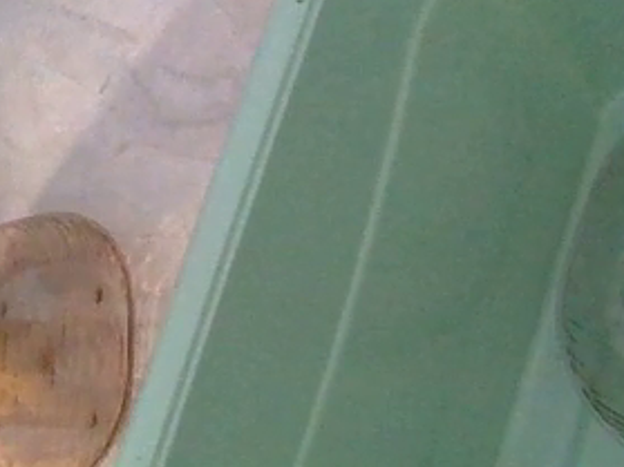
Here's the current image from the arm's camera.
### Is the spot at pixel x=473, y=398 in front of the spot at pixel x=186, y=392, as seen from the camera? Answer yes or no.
no

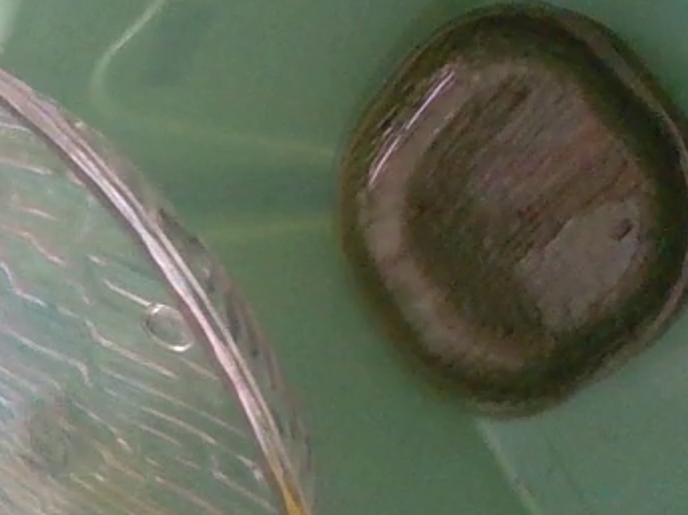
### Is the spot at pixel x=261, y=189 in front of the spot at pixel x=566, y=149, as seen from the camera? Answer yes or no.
no

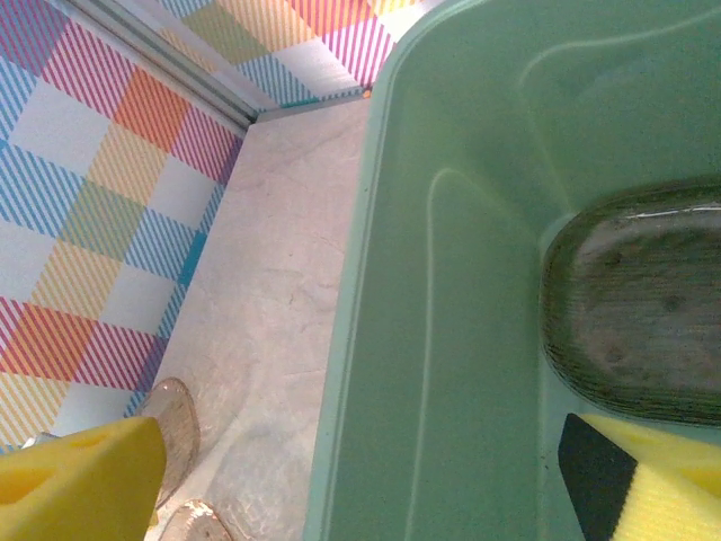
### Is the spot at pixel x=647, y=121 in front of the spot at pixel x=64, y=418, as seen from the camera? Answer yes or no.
yes

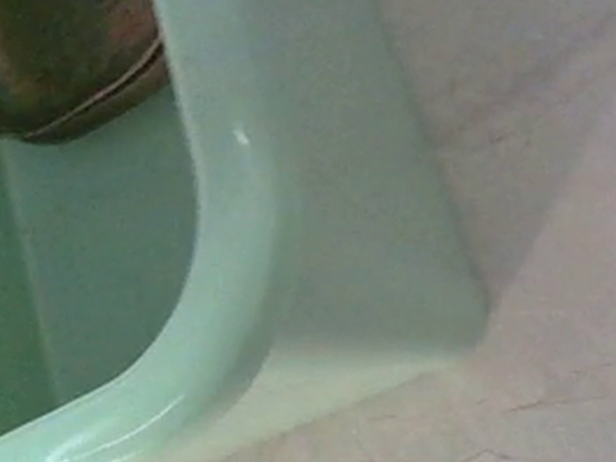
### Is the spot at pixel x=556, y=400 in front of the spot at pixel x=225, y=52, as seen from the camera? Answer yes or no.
no

